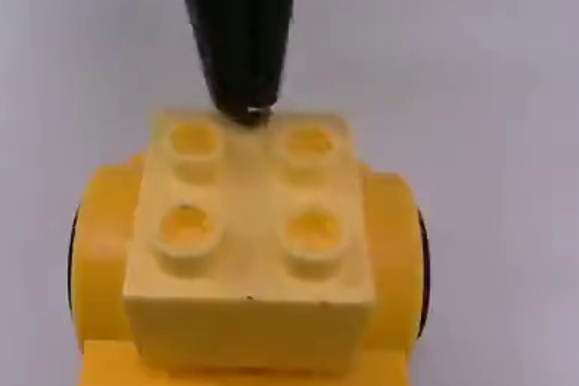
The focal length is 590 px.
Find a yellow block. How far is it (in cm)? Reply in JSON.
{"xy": [248, 253], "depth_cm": 7.7}
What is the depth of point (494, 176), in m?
0.146
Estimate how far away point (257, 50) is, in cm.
8.4
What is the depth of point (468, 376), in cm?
11.5
